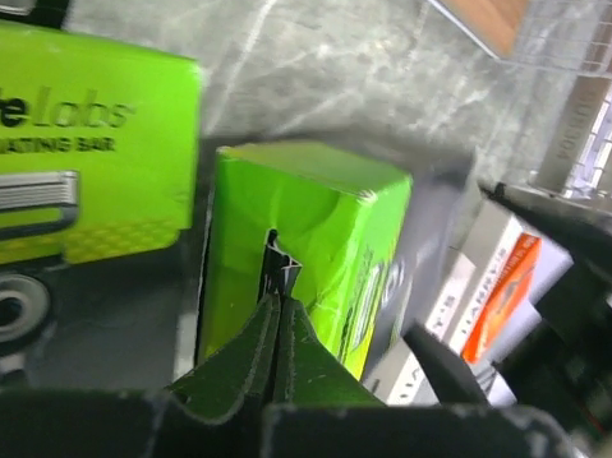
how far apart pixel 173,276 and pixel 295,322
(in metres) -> 0.043 metres
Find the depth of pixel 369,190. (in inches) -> 6.2 inches
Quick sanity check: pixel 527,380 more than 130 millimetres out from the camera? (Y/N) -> Y
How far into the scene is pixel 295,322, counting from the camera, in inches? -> 4.7 inches
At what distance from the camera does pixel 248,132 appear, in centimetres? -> 22.3 centimetres
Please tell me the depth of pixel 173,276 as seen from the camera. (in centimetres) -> 14.3 centimetres
